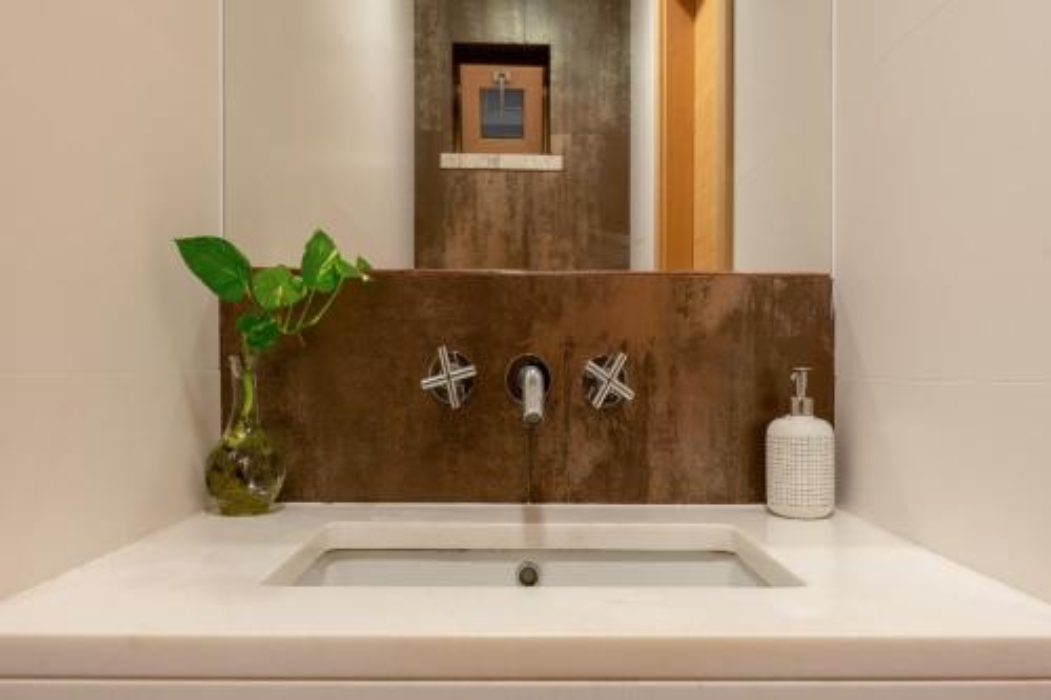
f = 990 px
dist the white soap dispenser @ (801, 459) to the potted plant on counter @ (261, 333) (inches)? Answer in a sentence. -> Measured in 3D, the distance from the white soap dispenser @ (801, 459) to the potted plant on counter @ (261, 333) is 24.1 inches.
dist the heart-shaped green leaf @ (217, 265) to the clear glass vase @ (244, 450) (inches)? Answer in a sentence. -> Measured in 3D, the distance from the heart-shaped green leaf @ (217, 265) to the clear glass vase @ (244, 450) is 8.1 inches.
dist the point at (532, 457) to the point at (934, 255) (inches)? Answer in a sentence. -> Measured in 3D, the distance from the point at (532, 457) to the point at (934, 255) is 19.5 inches.
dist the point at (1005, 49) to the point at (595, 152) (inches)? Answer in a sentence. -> Measured in 3D, the distance from the point at (1005, 49) to the point at (595, 152) is 19.7 inches.
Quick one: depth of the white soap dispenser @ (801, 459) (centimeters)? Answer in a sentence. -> From where the picture was taken, the white soap dispenser @ (801, 459) is about 109.9 centimeters away.
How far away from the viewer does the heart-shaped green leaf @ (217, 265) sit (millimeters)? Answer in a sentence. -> In camera coordinates, the heart-shaped green leaf @ (217, 265) has a depth of 1073 millimeters.
